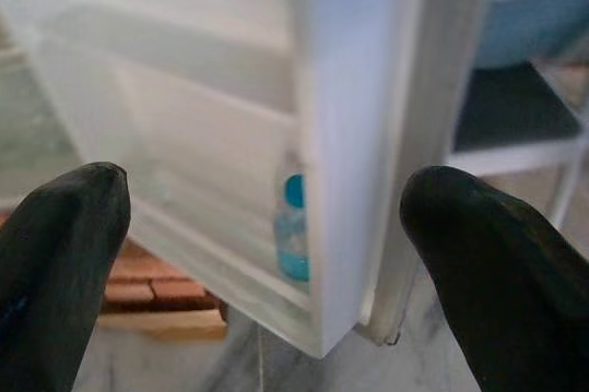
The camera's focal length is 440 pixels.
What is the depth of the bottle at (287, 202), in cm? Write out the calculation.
Actual size ≈ 12.3 cm
Edges: (284, 160), (293, 278)
Apparent size = sqrt((293 - 284)^2 + (278 - 160)^2) = 118 px
Distance = focal length * actual size / apparent size = 440 * 12.3 / 118 = 45.9 cm
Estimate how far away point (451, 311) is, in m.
0.085
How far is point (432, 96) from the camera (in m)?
0.285
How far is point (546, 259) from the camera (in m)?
0.065
